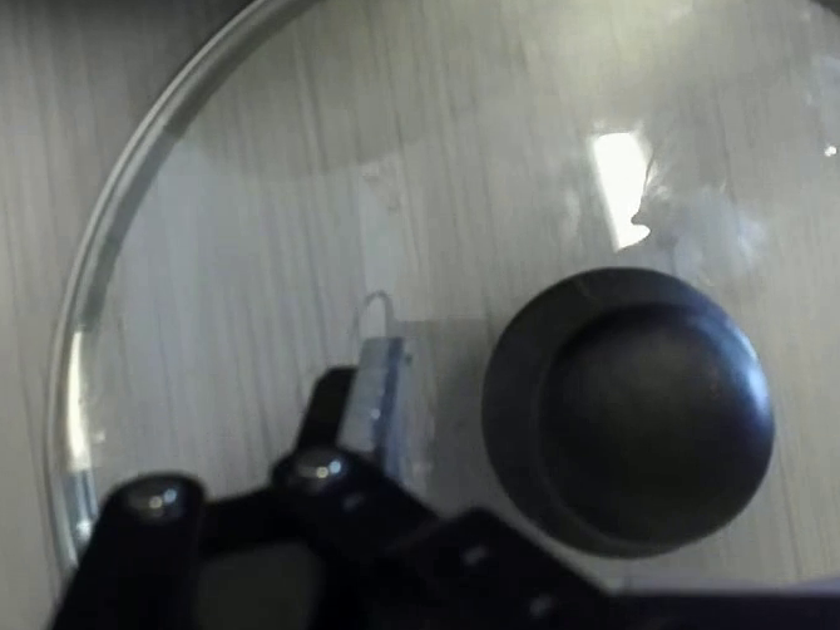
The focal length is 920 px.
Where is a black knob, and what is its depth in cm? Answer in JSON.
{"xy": [626, 387], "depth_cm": 17.6}
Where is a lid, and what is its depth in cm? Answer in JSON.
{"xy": [582, 161], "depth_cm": 23.3}
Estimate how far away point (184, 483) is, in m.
0.111
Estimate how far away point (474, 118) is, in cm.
23.3
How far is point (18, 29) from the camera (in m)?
0.228
